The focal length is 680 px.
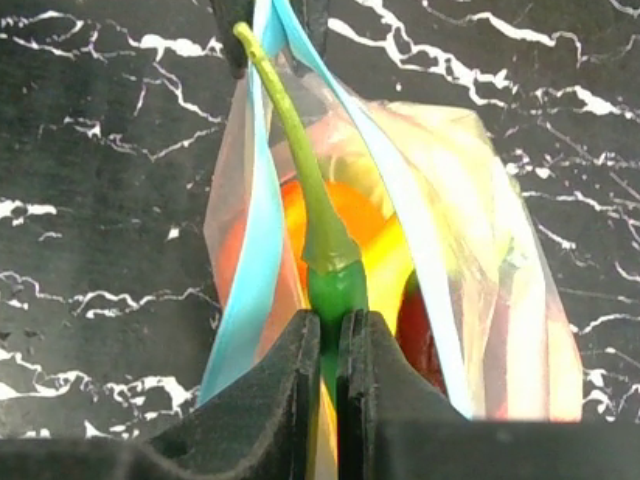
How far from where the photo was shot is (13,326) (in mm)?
297

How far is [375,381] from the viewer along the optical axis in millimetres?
98

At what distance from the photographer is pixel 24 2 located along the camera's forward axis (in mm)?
330

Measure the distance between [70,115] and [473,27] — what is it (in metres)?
0.24

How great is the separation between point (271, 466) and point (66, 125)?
28.7 cm

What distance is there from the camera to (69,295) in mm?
306

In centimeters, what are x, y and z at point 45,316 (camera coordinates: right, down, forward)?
(-11.8, 3.3, 30.2)

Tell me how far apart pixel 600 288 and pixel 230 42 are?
32.0 centimetres

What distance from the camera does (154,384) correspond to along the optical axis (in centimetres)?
30.8

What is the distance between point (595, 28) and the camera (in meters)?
0.43

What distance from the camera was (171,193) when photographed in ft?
1.08

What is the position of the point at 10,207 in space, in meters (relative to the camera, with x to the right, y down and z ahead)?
(-0.136, -0.014, 0.308)

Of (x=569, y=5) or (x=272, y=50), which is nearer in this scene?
(x=272, y=50)

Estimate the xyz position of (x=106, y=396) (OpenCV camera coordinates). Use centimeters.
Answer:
(-9.2, 6.9, 30.1)

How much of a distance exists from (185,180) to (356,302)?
20.7cm

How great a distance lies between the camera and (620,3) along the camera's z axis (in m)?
0.45

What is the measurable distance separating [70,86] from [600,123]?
0.31 meters

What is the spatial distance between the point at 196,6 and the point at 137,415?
0.674 feet

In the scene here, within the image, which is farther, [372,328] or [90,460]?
[372,328]

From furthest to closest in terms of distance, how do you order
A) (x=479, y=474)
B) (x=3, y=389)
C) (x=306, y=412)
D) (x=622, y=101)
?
(x=622, y=101) > (x=3, y=389) > (x=306, y=412) > (x=479, y=474)

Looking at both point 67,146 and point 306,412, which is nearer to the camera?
point 306,412

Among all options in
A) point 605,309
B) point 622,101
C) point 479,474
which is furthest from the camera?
point 622,101

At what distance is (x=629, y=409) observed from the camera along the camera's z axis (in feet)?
1.24
